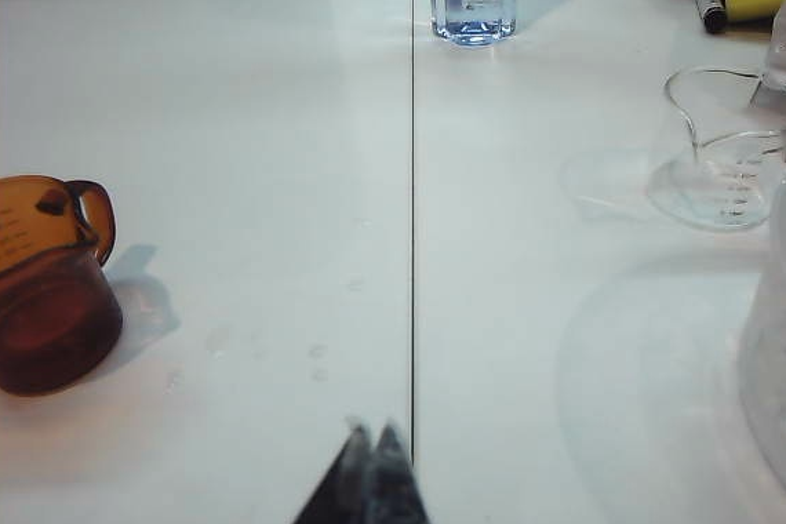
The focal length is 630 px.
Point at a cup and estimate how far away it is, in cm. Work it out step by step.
Location: (51, 305)
Opposite edges: (54, 179), (54, 389)
Apparent size = 389 − 179 = 210 px
Physical size ≈ 7.8 cm
Distance from the camera = focal length × physical size ÷ apparent size = 630 × 7.8 ÷ 210 = 23.4 cm
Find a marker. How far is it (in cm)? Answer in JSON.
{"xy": [710, 8], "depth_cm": 44.9}
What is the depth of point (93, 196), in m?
0.244
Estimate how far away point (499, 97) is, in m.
0.392
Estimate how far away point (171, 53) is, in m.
0.454
